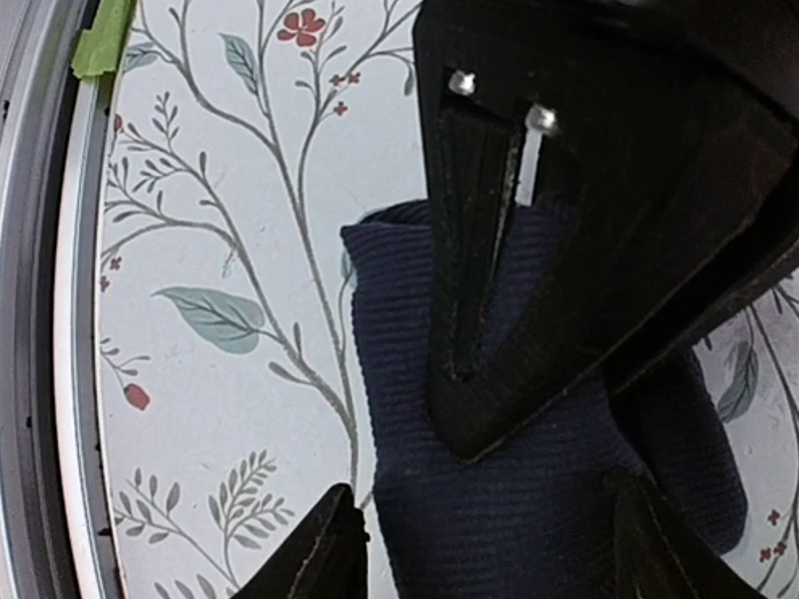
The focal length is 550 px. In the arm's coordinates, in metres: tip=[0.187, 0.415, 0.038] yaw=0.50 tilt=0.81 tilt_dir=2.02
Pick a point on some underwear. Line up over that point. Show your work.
Underwear: pixel (396, 326)
Where the gripper would land: (489, 506)
Gap right in the image ≈ -0.018 m
Gap up in the image ≈ 0.036 m
Image right, in the arm's axes = (cos(yaw), sin(yaw)) = (cos(0.50), sin(0.50)) = (0.878, 0.479)
Image up, in the arm's axes = (-sin(yaw), cos(yaw)) = (-0.479, 0.878)
Move = gap right × image right + gap up × image up = -0.018 × (0.878, 0.479) + 0.036 × (-0.479, 0.878) = (-0.033, 0.023) m
Goal = tip + move = (0.187, 0.415) + (-0.033, 0.023) = (0.154, 0.438) m
Distance to move = √((-0.033)² + 0.023²) = 0.040 m
Already lined up (within 0.02 m)? 0.040 ≥ 0.02, so no
